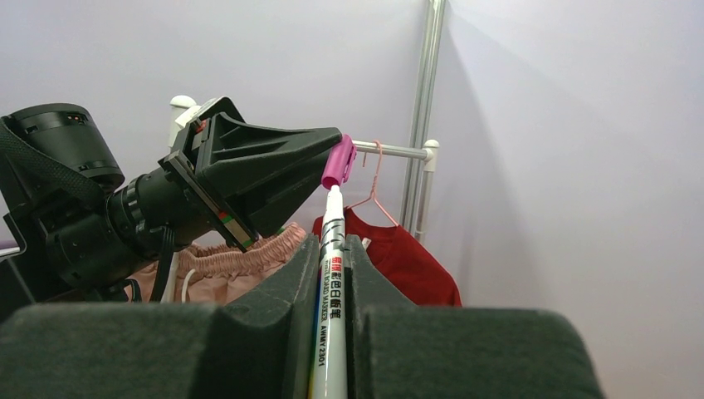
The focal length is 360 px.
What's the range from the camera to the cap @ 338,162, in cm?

Looks like 20.1 cm.

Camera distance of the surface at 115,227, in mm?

Close to 231 mm.

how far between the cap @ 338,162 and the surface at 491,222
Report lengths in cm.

Close to 68.3 cm.

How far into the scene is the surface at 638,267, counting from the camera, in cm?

58.4 cm, roughly.

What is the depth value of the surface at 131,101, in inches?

Somewhere near 26.7 in.

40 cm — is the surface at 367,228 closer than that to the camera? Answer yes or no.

no

